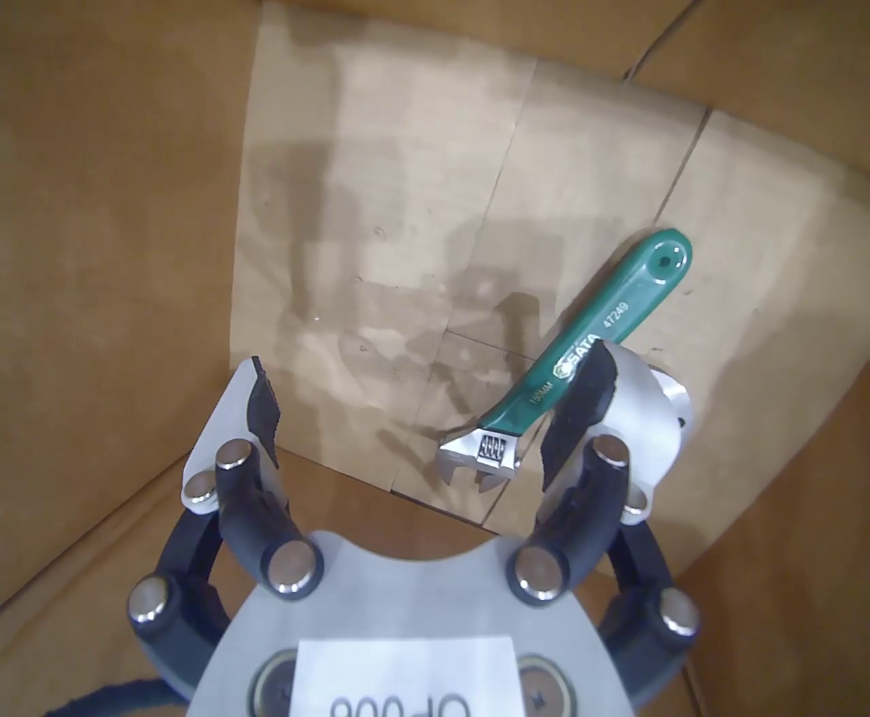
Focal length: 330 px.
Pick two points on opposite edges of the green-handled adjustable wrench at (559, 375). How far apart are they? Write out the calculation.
Actual size ~ 13.6 cm
Endpoints: (468, 467), (690, 245)
Size in pixels = sqrt((690 - 468)**2 + (467 - 245)**2) = 314 px
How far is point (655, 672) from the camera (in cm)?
5.4
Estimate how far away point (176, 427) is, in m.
0.17
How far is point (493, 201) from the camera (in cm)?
12.8
